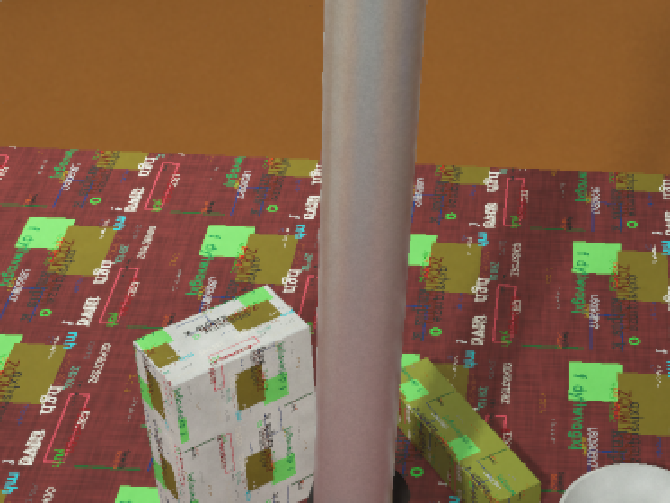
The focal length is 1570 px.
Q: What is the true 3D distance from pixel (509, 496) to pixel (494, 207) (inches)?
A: 16.8
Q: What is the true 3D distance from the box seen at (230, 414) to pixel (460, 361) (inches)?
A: 11.1
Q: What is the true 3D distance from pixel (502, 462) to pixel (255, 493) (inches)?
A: 7.4
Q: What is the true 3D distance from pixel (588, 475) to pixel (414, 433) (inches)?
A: 5.8
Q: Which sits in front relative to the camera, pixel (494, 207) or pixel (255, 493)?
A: pixel (255, 493)
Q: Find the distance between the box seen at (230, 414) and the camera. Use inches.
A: 44.4
